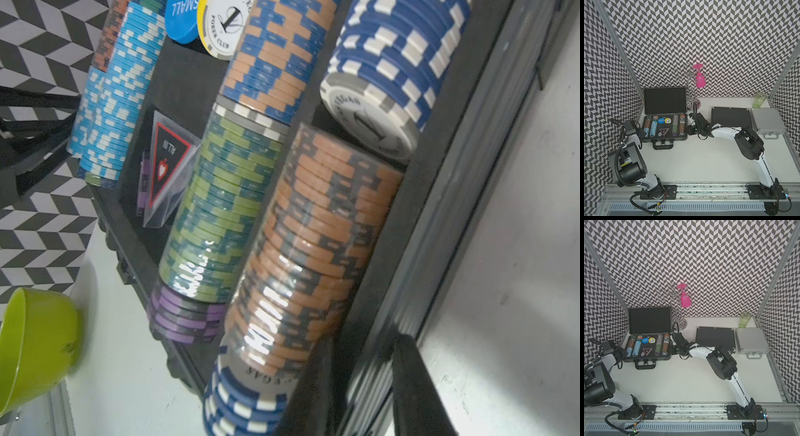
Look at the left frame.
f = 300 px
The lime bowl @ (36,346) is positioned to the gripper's left.
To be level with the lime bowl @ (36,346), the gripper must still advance 0.136 meters.
